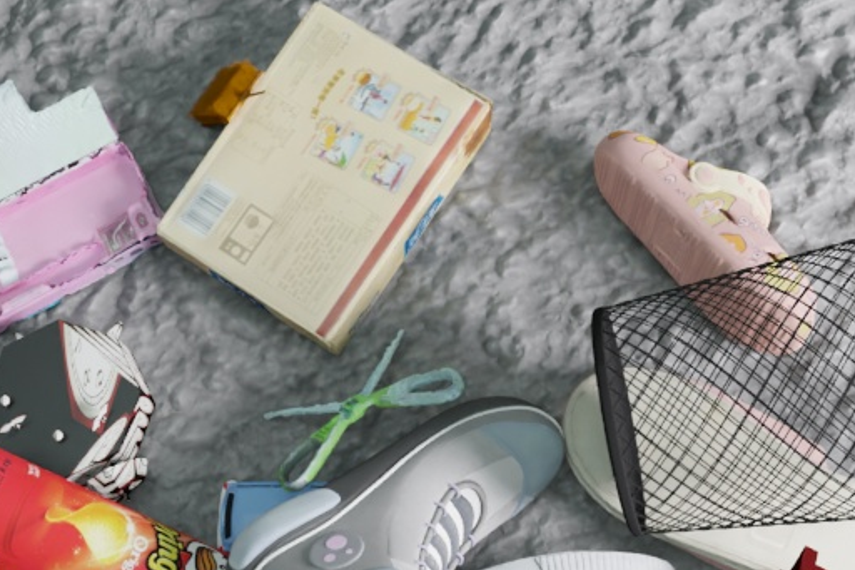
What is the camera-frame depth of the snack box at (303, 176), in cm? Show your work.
Opposite edges: (405, 52), (245, 294)
Real size parallel to the image plane ≈ 20.8 cm
Size in the image = √((405 - 245)² + (294 - 52)²) = 290 px
Focal length ≈ 1530 px
Distance = focal length · real size / size in the image = 1530 · 20.8 / 290 = 109.7 cm
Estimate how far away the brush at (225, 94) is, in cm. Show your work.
Opposite edges: (249, 62), (202, 126)
Real size parallel to the image plane ≈ 5.6 cm
Size in the image = √((249 - 202)² + (126 - 62)²) = 79 px
Distance = focal length · real size / size in the image = 1530 · 5.6 / 79 = 108.5 cm
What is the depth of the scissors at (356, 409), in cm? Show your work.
Opposite edges: (281, 477), (461, 374)
Real size parallel to the image plane ≈ 14.2 cm
Size in the image = √((461 - 281)² + (477 - 374)²) = 207 px
Distance = focal length · real size / size in the image = 1530 · 14.2 / 207 = 105.0 cm
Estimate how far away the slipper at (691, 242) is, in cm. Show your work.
Opposite edges: (615, 131), (804, 344)
Real size parallel to the image plane ≈ 19.5 cm
Size in the image = √((804 - 615)² + (344 - 131)²) = 285 px
Distance = focal length · real size / size in the image = 1530 · 19.5 / 285 = 104.7 cm
